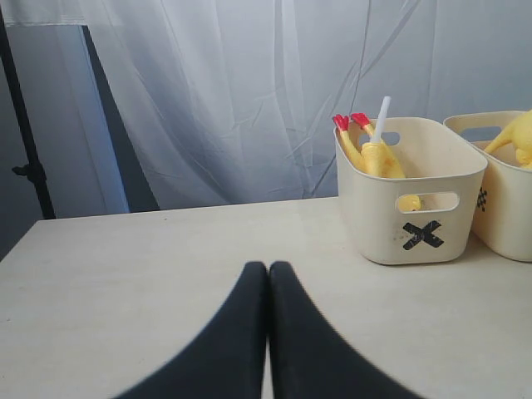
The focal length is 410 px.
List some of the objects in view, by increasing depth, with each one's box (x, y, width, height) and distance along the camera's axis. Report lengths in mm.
beige plastic bin: [444, 111, 88, 151]; 563 mm
yellow toy with red tip: [333, 115, 33, 57]; 659 mm
beige plastic bin: [334, 117, 153, 147]; 679 mm
black metal stand: [0, 7, 56, 212]; 835 mm
white plastic curtain: [2, 0, 530, 209]; 871 mm

